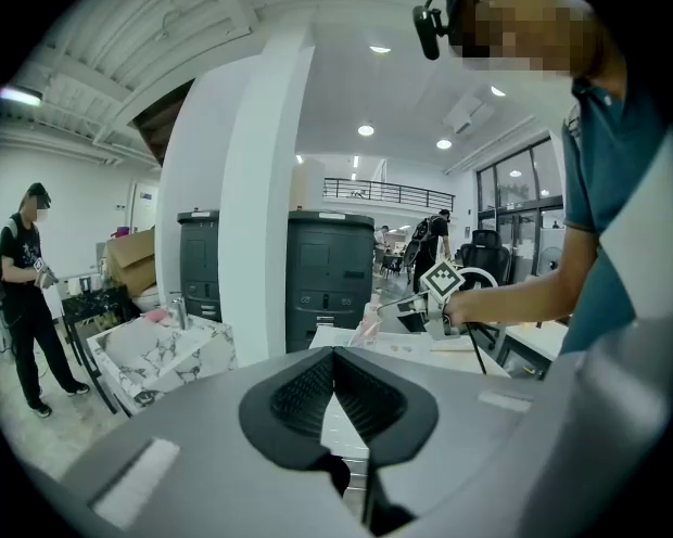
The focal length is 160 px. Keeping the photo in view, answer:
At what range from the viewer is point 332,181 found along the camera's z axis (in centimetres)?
605.3

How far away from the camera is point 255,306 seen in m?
0.592

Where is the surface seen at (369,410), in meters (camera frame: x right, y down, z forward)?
(0.018, 0.076, 0.071)

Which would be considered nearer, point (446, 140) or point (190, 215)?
point (190, 215)

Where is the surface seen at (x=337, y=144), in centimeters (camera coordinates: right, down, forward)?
(3.1, -458.3, 519.4)

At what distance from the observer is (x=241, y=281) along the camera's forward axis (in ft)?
1.901

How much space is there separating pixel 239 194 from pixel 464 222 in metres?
7.516

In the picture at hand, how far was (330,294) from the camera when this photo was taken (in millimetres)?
899

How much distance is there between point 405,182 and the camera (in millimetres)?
5769

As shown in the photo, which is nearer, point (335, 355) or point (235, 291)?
point (335, 355)

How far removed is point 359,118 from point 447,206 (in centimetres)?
475.1

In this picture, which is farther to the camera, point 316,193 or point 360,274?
point 316,193

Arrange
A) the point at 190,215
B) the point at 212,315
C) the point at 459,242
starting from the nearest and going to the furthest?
the point at 190,215, the point at 212,315, the point at 459,242

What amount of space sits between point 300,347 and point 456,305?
887mm

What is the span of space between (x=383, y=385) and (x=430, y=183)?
766.3cm

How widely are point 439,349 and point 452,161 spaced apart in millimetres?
7587

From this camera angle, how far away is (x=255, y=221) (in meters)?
0.548

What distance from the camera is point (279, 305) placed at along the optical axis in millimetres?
736

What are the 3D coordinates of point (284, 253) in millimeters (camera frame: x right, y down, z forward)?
(-247, -76, 762)

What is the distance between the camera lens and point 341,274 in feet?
2.921

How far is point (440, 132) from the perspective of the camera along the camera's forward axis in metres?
3.904

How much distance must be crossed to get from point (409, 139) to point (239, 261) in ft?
21.813

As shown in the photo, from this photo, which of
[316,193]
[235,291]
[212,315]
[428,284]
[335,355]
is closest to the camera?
[335,355]
